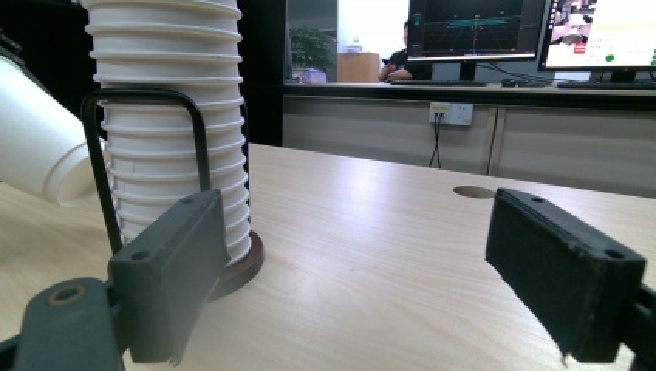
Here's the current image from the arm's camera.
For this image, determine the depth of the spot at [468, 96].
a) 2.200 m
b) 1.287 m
b
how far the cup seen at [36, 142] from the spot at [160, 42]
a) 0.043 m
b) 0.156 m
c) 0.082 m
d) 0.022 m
b
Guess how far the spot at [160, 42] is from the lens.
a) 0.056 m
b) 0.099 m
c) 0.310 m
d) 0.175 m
d
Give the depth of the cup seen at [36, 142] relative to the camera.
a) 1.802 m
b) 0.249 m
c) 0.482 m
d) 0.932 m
b
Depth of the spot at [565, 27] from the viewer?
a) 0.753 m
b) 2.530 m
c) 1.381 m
c
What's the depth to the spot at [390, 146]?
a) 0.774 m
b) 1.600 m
b
